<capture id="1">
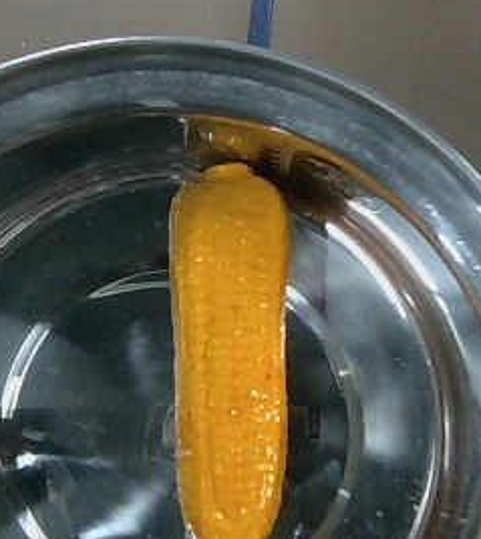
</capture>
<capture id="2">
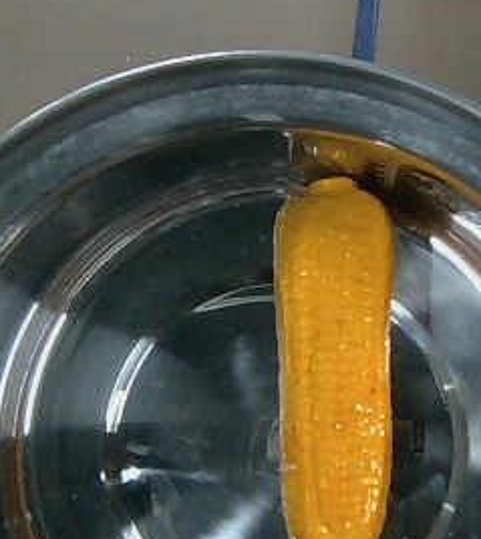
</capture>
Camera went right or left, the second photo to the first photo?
right
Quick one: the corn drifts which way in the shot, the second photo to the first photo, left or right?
left
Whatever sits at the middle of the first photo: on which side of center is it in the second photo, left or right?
right
